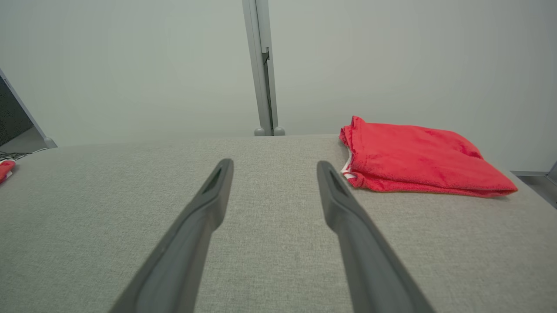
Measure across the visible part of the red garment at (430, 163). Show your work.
Actual span ≈ 20.0 cm
Opposite edges: (350, 151), (505, 175)
Span in pixels = √((505 − 350)² + (175 − 151)²) = 157 px
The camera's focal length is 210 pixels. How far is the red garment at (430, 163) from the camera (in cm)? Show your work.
Distance = focal length × actual span / span in pixels = 210 × 20.0 / 157 = 26.8 cm
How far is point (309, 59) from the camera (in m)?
0.601
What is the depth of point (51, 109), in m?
0.799
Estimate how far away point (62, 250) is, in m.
0.241
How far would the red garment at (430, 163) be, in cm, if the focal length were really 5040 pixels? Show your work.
Distance = focal length × actual span / span in pixels = 5040 × 20.0 / 157 = 642.0 cm
